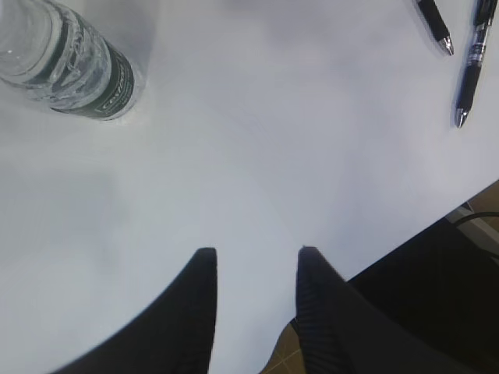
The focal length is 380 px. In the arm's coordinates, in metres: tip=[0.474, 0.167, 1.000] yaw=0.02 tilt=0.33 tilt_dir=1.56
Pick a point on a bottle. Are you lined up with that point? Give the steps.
Bottle: pixel (56, 58)
Spot straight below the gripper: (251, 198)
Gap right in the picture ≈ -0.108 m
Gap up in the picture ≈ 0.090 m
Picture right, in the arm's axes = (cos(yaw), sin(yaw)) = (cos(0.02), sin(0.02)) = (1.000, 0.020)
Picture up, in the arm's axes = (-sin(yaw), cos(yaw)) = (-0.020, 1.000)
Move = gap right × picture right + gap up × picture up = -0.108 × (1.000, 0.020) + 0.090 × (-0.020, 1.000) = (-0.110, 0.088) m
Goal = tip + move = (0.474, 0.167) + (-0.110, 0.088) = (0.364, 0.255) m
Distance to move = √((-0.110)² + 0.088²) = 0.141 m
Lined up (within 0.02 m)? 0.141 ≥ 0.02, so no
